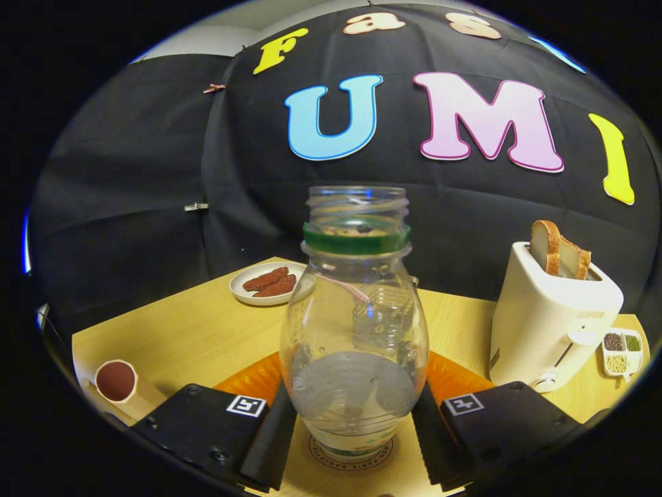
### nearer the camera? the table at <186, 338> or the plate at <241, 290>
The table.

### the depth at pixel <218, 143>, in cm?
About 81.4 centimetres.

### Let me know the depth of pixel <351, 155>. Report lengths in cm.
About 51.6 centimetres.

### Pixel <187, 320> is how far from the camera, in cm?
About 38.1 centimetres.

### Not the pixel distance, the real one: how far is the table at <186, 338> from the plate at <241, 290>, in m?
About 0.193 metres.

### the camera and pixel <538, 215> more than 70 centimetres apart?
No.

